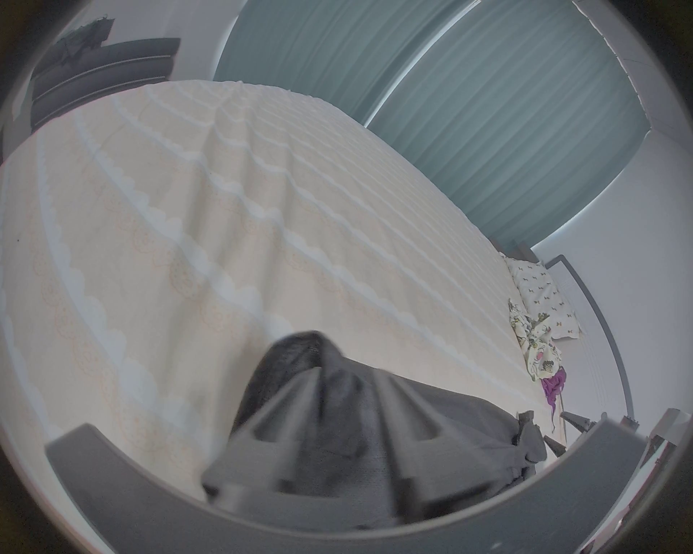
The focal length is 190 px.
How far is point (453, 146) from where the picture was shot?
105.7 centimetres

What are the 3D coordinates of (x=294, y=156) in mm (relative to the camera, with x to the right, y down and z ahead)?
(-76, -180, 246)

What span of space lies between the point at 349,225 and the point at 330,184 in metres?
0.08

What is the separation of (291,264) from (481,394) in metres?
0.29

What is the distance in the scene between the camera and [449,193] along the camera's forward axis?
4.229 feet

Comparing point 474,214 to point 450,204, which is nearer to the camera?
point 450,204

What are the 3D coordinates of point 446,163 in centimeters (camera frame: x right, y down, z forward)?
(74.8, -83.4, 115.2)

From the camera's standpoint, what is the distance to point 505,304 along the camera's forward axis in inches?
20.70

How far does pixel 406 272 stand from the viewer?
240mm

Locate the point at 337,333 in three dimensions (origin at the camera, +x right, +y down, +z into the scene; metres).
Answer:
(-0.006, 0.043, 0.136)

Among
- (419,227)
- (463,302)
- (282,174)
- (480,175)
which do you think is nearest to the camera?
(282,174)

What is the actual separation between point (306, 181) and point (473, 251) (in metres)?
0.63

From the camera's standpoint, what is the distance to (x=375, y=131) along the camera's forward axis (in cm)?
114.5

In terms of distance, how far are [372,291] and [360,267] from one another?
0.03m

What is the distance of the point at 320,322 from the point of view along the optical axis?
0.13 metres

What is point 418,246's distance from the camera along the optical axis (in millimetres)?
307

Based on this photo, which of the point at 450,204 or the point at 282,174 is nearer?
the point at 282,174

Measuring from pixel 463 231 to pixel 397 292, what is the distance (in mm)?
674

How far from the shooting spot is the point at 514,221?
4.109 feet

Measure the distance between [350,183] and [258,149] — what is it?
0.15 meters

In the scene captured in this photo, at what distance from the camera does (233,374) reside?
0.272 feet

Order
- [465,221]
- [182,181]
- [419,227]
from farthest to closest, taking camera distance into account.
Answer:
[465,221], [419,227], [182,181]

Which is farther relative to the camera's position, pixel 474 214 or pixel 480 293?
pixel 474 214
